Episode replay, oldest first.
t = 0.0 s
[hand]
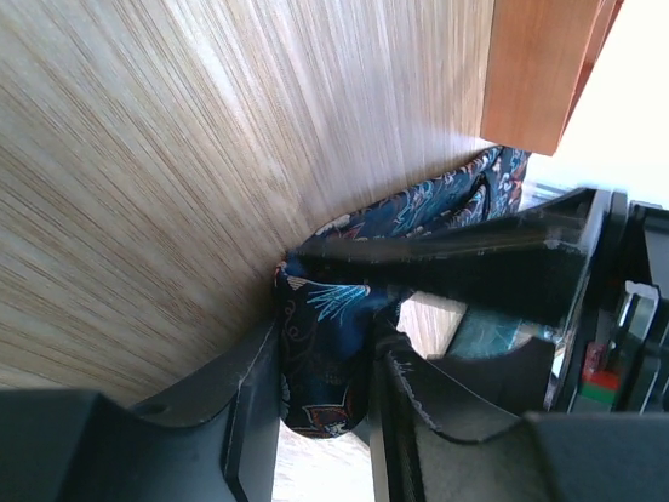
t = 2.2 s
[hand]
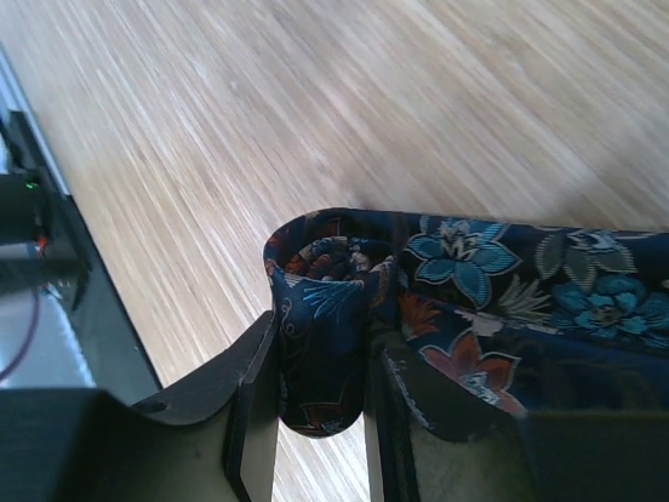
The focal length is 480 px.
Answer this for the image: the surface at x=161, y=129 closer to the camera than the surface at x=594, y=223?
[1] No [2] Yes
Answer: 1
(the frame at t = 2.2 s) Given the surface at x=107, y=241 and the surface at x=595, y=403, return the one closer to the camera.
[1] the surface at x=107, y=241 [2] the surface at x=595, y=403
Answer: 2
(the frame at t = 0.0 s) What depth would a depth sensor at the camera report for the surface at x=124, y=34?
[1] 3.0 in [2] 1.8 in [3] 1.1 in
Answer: 1
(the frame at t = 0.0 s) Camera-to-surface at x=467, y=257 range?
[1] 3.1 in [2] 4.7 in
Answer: 2
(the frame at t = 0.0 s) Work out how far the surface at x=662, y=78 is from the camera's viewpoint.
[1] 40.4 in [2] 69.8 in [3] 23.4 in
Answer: 3
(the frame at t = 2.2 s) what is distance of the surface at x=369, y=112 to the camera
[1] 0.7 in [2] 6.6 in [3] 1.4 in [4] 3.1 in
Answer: 2
